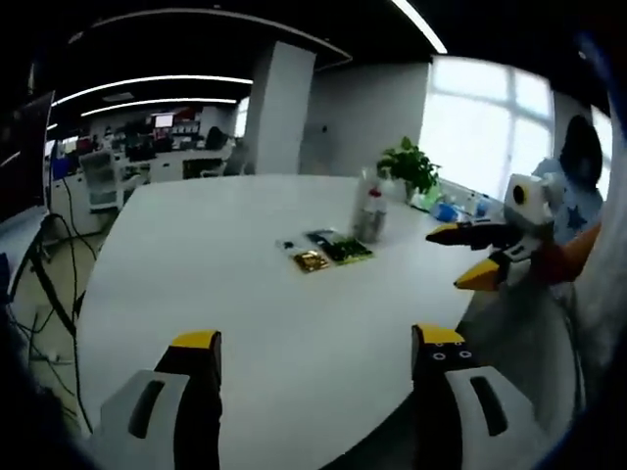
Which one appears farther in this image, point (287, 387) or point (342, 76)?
point (342, 76)

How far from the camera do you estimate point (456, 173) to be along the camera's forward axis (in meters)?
1.925

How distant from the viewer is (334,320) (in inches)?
10.85

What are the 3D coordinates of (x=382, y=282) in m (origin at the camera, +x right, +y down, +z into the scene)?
(0.125, 0.091, 0.377)

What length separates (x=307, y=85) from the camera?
99.12 inches

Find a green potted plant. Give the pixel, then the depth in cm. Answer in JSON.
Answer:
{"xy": [409, 167], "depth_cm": 102.5}

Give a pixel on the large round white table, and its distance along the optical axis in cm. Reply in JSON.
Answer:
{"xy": [226, 295], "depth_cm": 28.4}

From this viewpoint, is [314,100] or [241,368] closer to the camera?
[241,368]

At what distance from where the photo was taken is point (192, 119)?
4.146 m

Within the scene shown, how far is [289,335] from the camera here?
9.49 inches

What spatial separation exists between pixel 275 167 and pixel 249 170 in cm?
39.7

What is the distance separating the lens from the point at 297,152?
298.8 centimetres

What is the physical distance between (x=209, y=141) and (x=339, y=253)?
389.6 centimetres

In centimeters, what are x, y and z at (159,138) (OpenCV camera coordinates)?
(-364.7, -222.7, 336.9)

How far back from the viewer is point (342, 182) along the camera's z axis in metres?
1.309

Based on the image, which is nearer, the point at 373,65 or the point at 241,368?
the point at 241,368

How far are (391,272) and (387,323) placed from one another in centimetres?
15.0

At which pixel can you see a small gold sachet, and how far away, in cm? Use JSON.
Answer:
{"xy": [311, 258], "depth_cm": 41.2}

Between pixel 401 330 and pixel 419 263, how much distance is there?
0.808 ft

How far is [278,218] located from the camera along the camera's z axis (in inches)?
23.06
